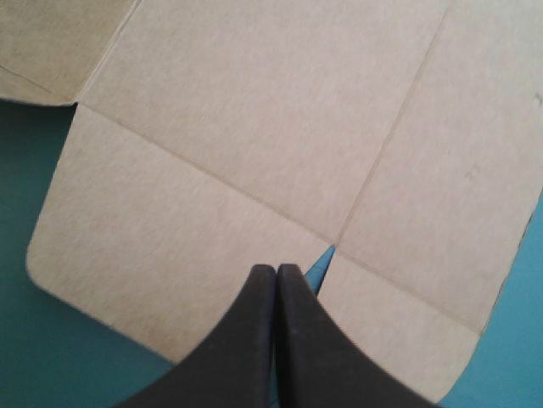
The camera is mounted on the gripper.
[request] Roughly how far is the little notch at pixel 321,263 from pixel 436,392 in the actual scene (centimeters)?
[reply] They're about 9.7 centimetres apart.
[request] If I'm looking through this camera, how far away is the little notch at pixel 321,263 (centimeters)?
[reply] Estimated at 25.4 centimetres.
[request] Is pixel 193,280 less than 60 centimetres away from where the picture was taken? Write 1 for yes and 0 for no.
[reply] 1
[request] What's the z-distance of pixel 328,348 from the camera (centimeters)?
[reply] It's roughly 7.7 centimetres from the lens.
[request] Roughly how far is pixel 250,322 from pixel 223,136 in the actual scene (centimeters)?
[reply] approx 18.9 centimetres
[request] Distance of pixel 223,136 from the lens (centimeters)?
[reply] Depth: 26.4 centimetres.
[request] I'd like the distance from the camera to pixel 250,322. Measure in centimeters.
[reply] Its depth is about 8.6 centimetres.
